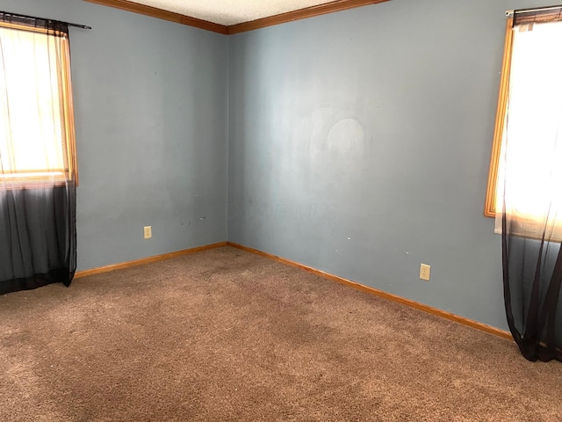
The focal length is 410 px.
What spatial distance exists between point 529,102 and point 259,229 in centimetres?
260

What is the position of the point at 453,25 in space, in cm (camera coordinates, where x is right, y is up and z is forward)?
(111, 119, 263)

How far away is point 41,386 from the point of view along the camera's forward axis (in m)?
2.00

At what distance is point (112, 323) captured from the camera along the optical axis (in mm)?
2668

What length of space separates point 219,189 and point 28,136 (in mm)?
1860

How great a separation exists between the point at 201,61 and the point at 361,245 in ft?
7.72

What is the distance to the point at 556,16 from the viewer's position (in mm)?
2184

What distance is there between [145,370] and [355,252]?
1866mm

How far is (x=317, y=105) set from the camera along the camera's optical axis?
11.4 feet

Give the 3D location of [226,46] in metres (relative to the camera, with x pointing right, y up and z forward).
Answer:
(-0.55, 1.69, 4.21)

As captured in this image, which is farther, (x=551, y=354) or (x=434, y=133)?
(x=434, y=133)

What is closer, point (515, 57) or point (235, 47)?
point (515, 57)

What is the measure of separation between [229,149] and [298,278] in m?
1.63

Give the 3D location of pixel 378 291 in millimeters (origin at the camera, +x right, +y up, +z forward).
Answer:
(767, -635, 3242)

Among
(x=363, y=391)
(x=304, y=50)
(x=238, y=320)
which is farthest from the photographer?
(x=304, y=50)

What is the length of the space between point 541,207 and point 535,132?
1.39 feet

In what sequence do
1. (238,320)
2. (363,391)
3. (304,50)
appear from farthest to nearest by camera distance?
(304,50) → (238,320) → (363,391)

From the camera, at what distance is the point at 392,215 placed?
3096 mm

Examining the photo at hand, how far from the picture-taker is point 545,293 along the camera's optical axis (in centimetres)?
233

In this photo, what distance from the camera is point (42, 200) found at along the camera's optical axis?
312cm

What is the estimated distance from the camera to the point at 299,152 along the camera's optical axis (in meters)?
3.69

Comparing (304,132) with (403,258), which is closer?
(403,258)

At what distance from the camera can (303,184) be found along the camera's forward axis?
371 centimetres
